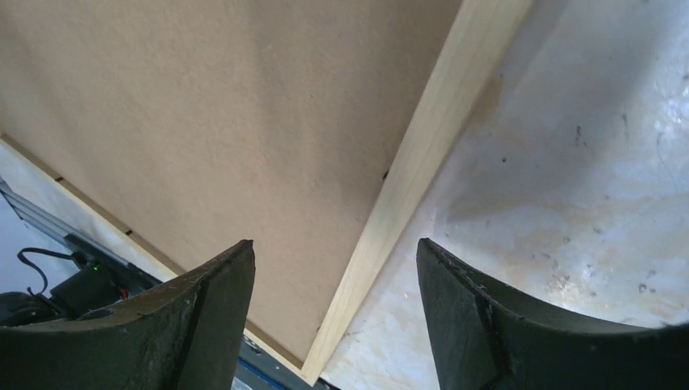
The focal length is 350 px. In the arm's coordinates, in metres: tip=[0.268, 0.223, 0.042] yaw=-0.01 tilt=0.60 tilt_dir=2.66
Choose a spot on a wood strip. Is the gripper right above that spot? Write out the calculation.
Wood strip: pixel (489, 19)
Where the gripper would land: (364, 213)
Offset right in the picture ≈ 0.038 m
Offset up in the picture ≈ 0.087 m
Picture right, in the arm's axes = (cos(yaw), sin(yaw)) = (cos(-0.01), sin(-0.01)) = (1.000, -0.010)
Picture up, in the arm's axes = (-sin(yaw), cos(yaw)) = (0.010, 1.000)
Move = offset right · picture right + offset up · picture up = 0.038 · (1.000, -0.010) + 0.087 · (0.010, 1.000) = (0.039, 0.087) m
Target = tip + move = (0.268, 0.223) + (0.039, 0.087) = (0.307, 0.310) m
Length of the move = √(0.039² + 0.087²) = 0.095 m
Lined up (within 0.02 m)? 0.095 ≥ 0.02, so no
